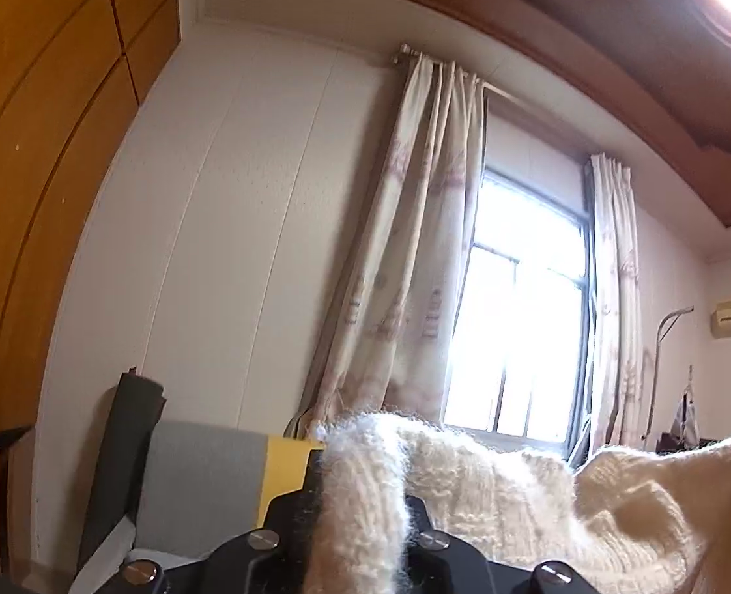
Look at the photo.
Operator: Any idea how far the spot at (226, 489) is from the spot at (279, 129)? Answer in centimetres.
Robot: I'd say 147.8 centimetres.
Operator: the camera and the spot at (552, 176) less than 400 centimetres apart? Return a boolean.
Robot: true
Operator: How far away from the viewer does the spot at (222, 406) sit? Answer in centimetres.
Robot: About 138.8 centimetres.
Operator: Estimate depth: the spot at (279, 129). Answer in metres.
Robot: I'd estimate 1.658 metres.
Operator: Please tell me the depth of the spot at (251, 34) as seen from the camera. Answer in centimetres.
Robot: 173.4 centimetres, roughly.
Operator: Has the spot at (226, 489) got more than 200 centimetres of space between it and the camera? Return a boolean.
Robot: false
